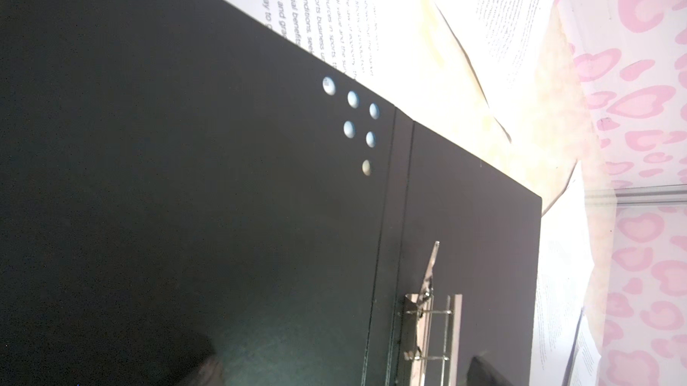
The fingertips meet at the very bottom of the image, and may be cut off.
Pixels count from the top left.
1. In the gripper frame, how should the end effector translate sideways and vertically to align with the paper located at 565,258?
right 33.4 centimeters; down 12.1 centimeters
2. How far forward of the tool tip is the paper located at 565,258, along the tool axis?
25.1 centimeters
